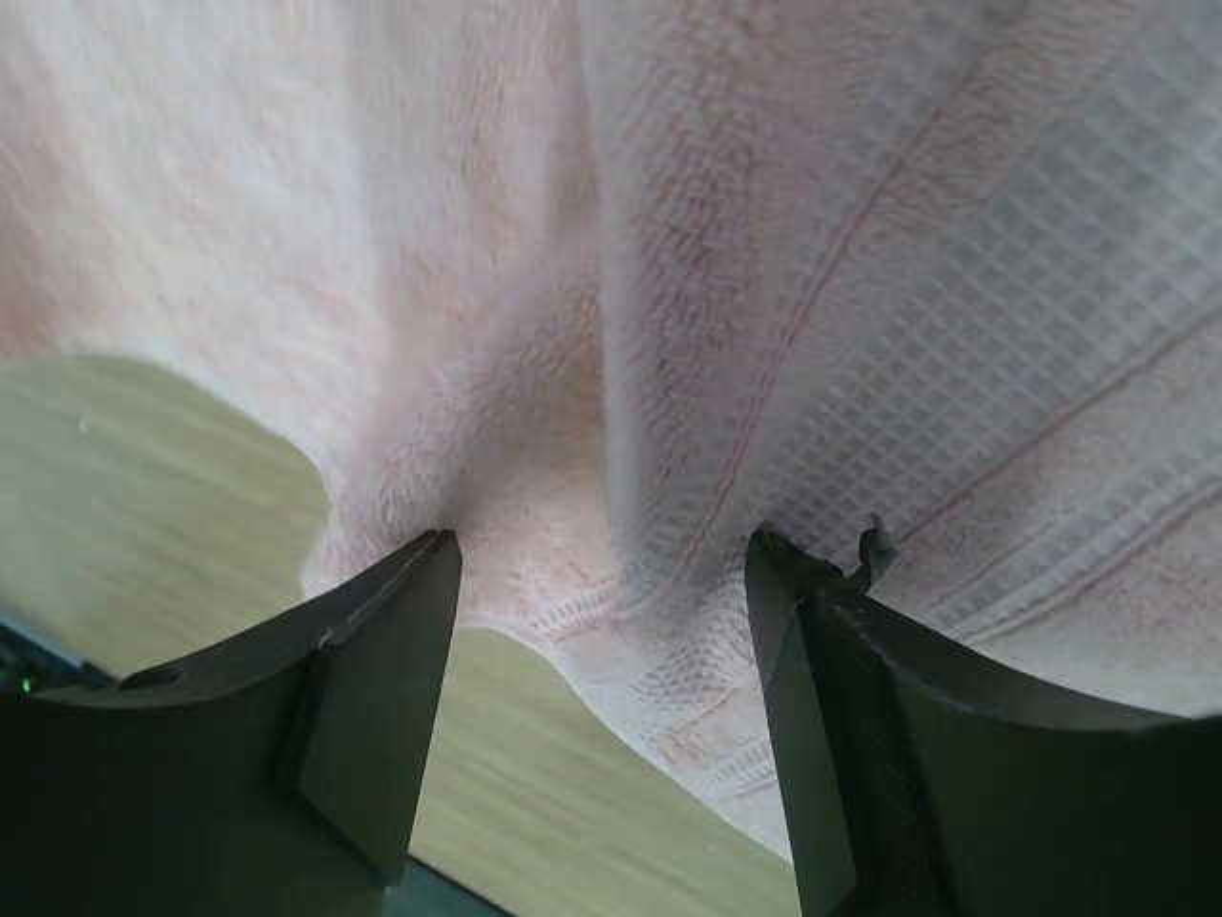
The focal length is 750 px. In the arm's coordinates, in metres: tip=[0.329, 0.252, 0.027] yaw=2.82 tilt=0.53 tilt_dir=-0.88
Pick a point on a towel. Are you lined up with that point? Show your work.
Towel: pixel (600, 287)
Where the gripper would land: (631, 507)
Gap right in the image ~ -0.008 m
Gap up in the image ~ 0.047 m
Image right, in the arm's axes = (cos(yaw), sin(yaw)) = (cos(2.82), sin(2.82)) = (-0.949, 0.316)
Image up, in the arm's axes = (-sin(yaw), cos(yaw)) = (-0.316, -0.949)
Move = gap right * image right + gap up * image up = -0.008 * (-0.949, 0.316) + 0.047 * (-0.316, -0.949) = (-0.007, -0.047) m
Goal = tip + move = (0.329, 0.252) + (-0.007, -0.047) = (0.322, 0.205) m
Length of the move = sqrt((-0.007)**2 + (-0.047)**2) = 0.048 m
Lined up (within 0.02 m)? 0.048 >= 0.02, so no
